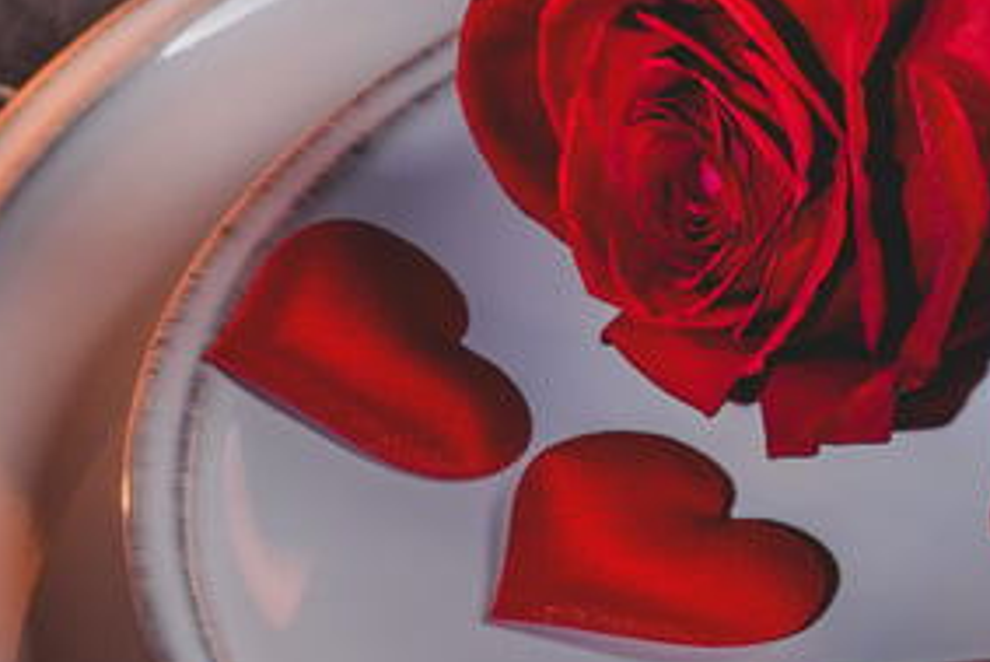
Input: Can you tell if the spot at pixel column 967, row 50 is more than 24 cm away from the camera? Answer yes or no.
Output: Yes
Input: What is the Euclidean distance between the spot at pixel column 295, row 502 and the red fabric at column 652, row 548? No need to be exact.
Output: 3 cm
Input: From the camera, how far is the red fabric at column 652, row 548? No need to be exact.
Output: 45 cm
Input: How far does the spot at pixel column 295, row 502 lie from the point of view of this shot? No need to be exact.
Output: 45 cm
